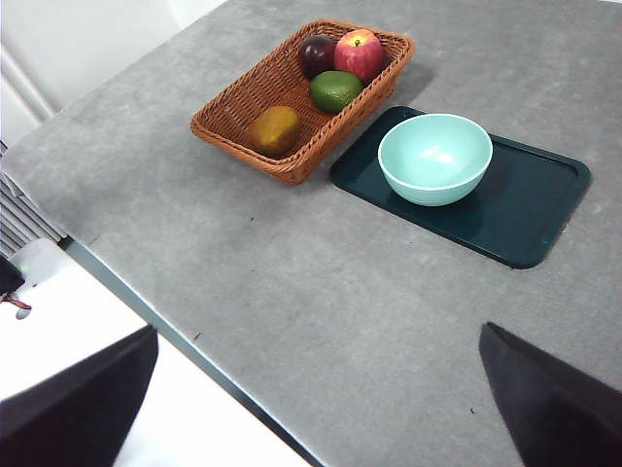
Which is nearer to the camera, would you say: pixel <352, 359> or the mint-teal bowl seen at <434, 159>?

Pixel <352, 359>

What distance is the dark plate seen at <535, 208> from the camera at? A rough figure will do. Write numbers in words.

Forty-seven centimetres

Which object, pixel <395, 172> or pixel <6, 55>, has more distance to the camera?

Pixel <6, 55>

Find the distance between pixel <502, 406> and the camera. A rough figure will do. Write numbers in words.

Eleven centimetres

